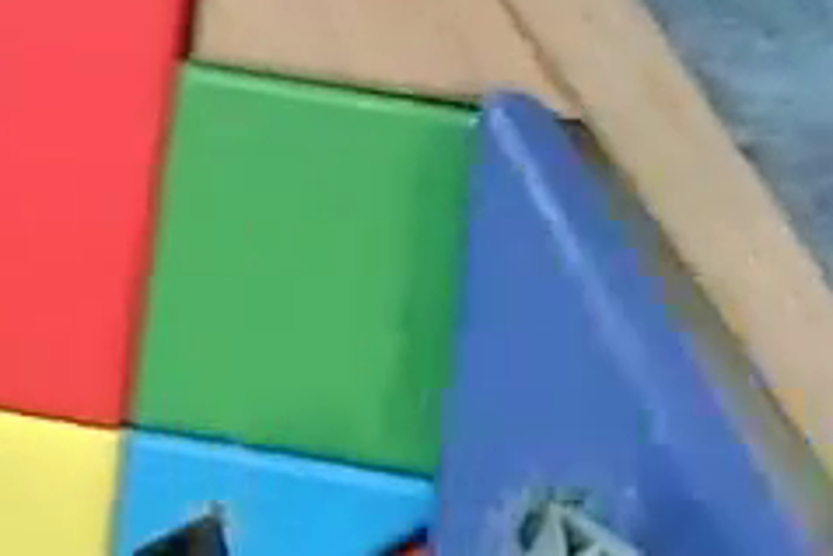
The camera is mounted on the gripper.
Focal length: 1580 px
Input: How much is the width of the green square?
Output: approx. 2.9 centimetres
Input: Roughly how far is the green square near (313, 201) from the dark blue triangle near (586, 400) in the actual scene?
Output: approx. 3.1 centimetres
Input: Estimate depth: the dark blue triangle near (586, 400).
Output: approx. 14.6 centimetres
